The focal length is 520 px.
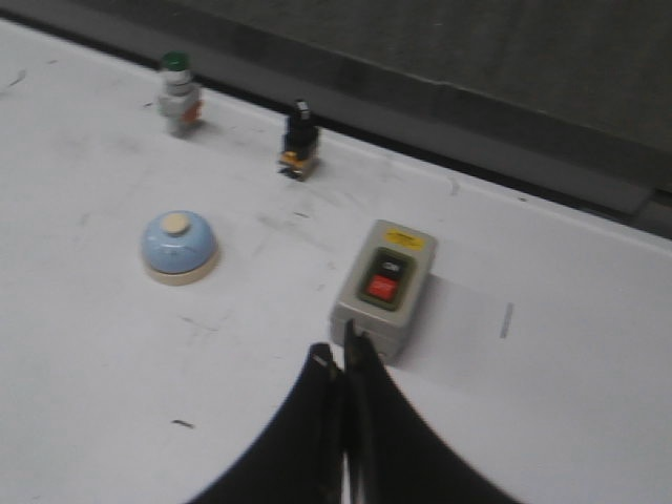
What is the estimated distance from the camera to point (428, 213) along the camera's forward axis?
0.503m

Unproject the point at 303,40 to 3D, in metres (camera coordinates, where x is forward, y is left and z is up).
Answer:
(0.508, 0.028, 0.195)

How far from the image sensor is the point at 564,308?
443 millimetres

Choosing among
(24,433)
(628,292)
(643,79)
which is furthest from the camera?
(643,79)

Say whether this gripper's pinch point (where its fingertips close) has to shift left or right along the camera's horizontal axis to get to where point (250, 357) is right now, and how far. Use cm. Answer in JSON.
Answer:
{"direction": "left", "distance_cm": 6.4}

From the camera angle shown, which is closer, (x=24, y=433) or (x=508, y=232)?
(x=24, y=433)

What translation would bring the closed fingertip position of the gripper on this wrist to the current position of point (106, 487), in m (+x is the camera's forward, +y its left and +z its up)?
(0.202, 0.141, -0.119)

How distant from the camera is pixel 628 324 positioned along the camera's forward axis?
437 millimetres

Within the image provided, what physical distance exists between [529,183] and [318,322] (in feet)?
0.940

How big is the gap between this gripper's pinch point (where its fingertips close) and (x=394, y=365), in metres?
0.286

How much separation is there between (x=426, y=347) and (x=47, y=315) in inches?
11.40

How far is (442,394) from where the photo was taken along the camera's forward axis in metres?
0.380

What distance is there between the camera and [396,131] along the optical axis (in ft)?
1.816

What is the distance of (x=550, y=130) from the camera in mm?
470

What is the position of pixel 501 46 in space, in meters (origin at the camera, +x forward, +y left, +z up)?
(0.523, -0.169, 0.194)

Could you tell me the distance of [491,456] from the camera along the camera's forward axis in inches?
13.93

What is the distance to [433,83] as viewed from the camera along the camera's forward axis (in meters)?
0.482

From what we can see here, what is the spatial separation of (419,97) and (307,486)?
47.2 centimetres

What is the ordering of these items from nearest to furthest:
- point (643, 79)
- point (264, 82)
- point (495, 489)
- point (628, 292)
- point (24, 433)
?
point (495, 489)
point (24, 433)
point (628, 292)
point (643, 79)
point (264, 82)

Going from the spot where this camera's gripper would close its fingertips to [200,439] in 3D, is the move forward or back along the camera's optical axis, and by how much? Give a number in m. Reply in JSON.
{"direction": "forward", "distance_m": 0.226}

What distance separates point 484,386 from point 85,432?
278mm

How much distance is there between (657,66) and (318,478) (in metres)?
0.552

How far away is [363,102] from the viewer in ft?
1.775

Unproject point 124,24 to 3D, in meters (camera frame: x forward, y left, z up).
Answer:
(0.598, 0.239, 0.246)

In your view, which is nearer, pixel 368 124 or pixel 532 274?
pixel 532 274
